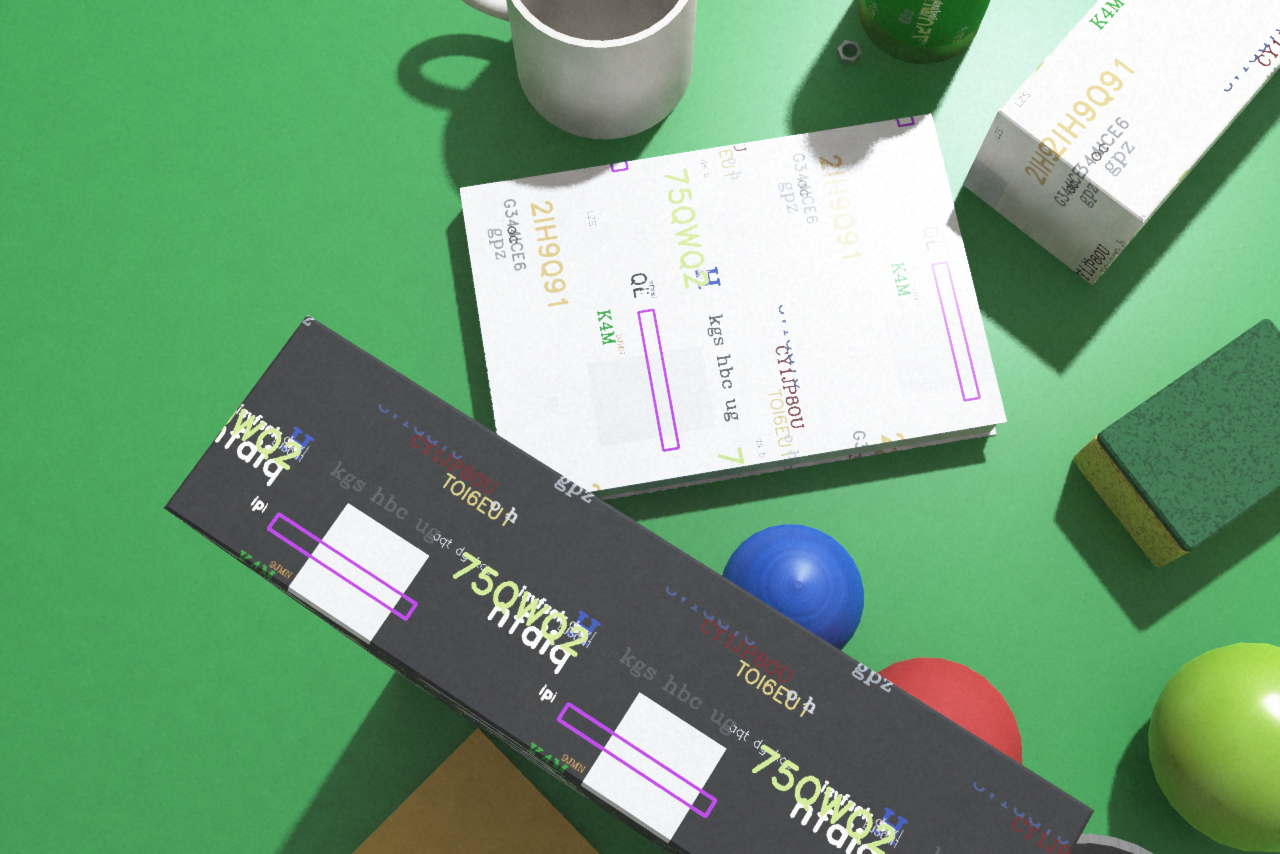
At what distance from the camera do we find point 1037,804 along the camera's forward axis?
300 millimetres

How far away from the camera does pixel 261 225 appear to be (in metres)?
0.666

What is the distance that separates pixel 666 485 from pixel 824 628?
0.331ft

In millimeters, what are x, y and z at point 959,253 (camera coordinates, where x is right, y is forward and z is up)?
(135, 641, 74)

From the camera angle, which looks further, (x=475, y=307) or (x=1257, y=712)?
(x=475, y=307)

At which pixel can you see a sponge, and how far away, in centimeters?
[1194, 449], 59.6 centimeters

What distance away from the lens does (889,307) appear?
63.4cm

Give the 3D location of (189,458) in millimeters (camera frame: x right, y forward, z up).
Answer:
(-190, 638, -13)

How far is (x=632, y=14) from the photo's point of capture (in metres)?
0.689

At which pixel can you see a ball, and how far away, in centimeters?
[802,579], 56.7 centimeters

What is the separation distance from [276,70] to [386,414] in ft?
1.357

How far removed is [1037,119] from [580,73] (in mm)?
185

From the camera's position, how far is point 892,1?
0.651 m

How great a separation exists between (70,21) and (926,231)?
1.311ft

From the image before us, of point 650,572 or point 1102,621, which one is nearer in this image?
point 650,572

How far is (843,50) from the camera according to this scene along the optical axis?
2.259ft

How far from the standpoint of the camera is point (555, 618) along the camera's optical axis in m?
0.310

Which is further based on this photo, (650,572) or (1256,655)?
(1256,655)

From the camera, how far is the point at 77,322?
2.147 feet
